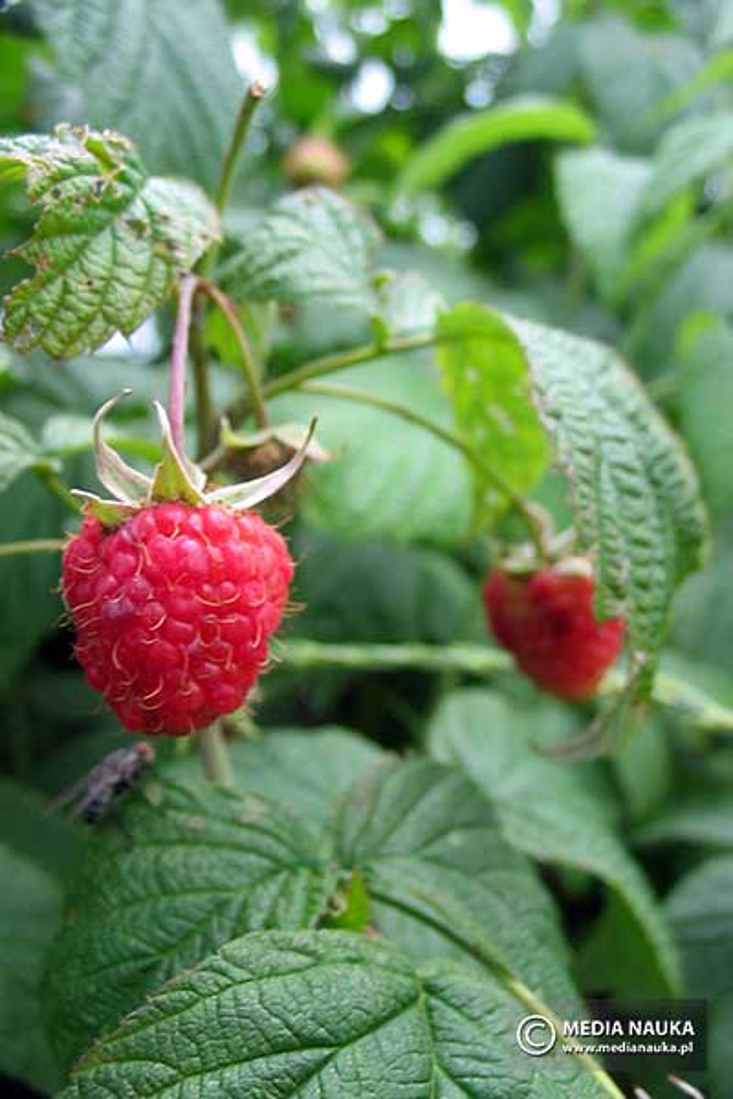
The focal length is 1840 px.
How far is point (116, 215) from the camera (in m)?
0.16
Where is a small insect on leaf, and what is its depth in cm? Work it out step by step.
Location: (107, 783)
Opposite edges: (52, 808), (151, 748)
Size in the image = sqrt((151 - 52)^2 + (808 - 748)^2) = 116 px
Physical size: about 1.1 cm
Depth = focal length * physical size / size in the image = 1840 * 1.1 / 116 = 17.4 cm
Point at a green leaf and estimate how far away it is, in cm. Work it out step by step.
Location: (618, 480)
Opposite edges: (567, 334), (647, 693)
Size in the image = sqrt((647 - 567)^2 + (693 - 334)^2) = 368 px
Physical size: about 3.6 cm
Depth = focal length * physical size / size in the image = 1840 * 3.6 / 368 = 18.0 cm
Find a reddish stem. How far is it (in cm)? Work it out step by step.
Location: (180, 359)
Opposite edges: (176, 446), (185, 275)
Size in the image = sqrt((185 - 176)^2 + (446 - 275)^2) = 171 px
Physical size: about 1.5 cm
Depth = focal length * physical size / size in the image = 1840 * 1.5 / 171 = 16.1 cm
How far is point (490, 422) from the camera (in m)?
0.21
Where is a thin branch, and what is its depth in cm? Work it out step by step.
Location: (446, 438)
Opposite edges: (308, 381), (545, 530)
Size in the image = sqrt((545 - 308)^2 + (530 - 381)^2) = 280 px
Physical size: about 3.1 cm
Depth = focal length * physical size / size in the image = 1840 * 3.1 / 280 = 20.4 cm
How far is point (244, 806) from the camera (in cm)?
17.9
